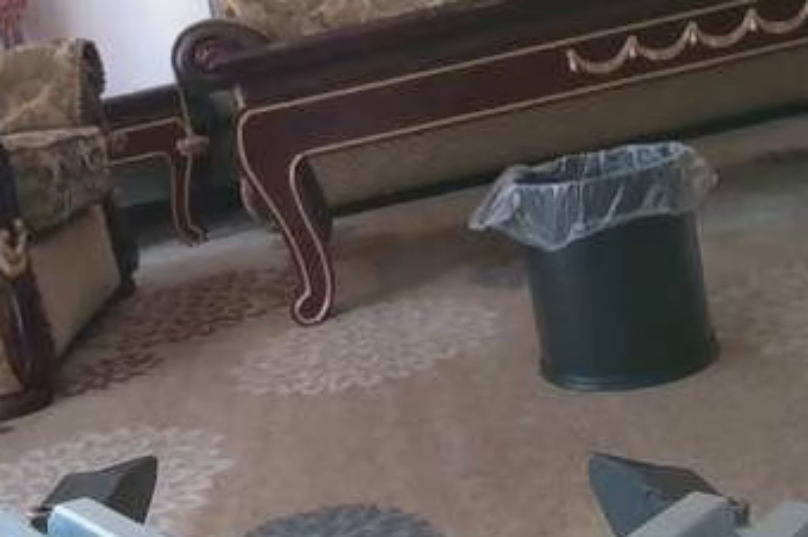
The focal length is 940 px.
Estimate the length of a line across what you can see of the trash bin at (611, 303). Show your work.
Physical size ≈ 31.1 cm
Edge pixels: (586, 155), (626, 387)
Size in pixels = √((626 − 586)² + (387 − 155)²) = 235 px
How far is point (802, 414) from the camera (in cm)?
96.6
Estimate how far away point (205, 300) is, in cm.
216.8
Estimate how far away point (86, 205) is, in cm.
199.7
